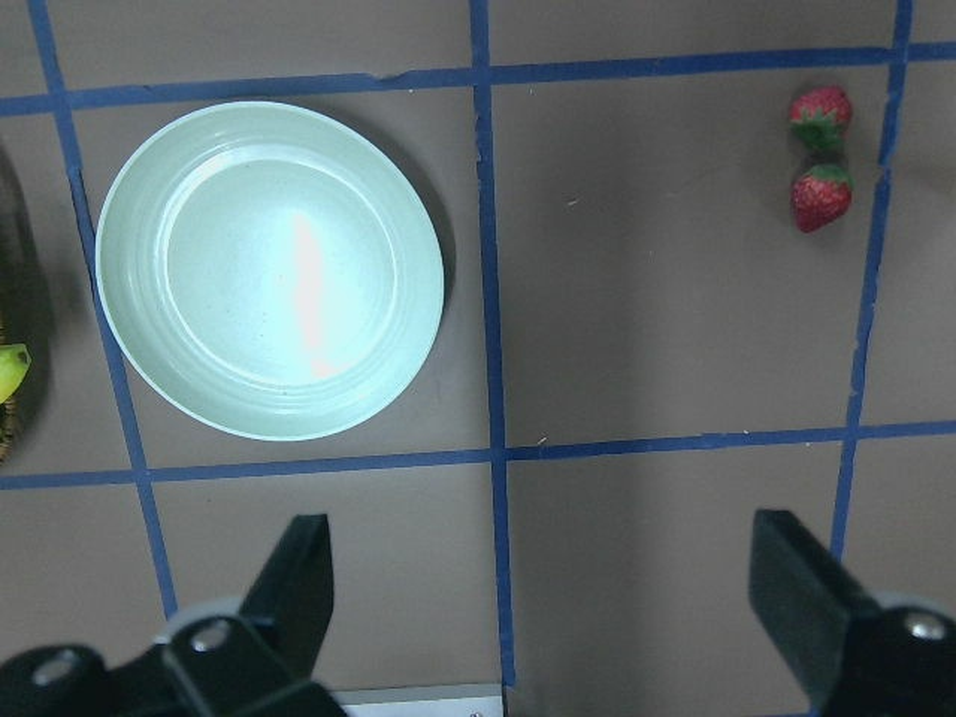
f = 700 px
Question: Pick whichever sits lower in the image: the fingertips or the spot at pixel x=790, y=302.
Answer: the fingertips

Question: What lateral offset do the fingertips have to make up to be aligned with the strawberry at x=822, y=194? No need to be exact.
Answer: 17 centimeters right

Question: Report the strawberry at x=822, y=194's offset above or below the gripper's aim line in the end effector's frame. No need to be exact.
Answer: 8 centimeters up

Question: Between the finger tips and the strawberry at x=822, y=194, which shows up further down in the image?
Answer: the finger tips

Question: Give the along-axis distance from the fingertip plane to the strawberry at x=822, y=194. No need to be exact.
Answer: about 26 centimeters

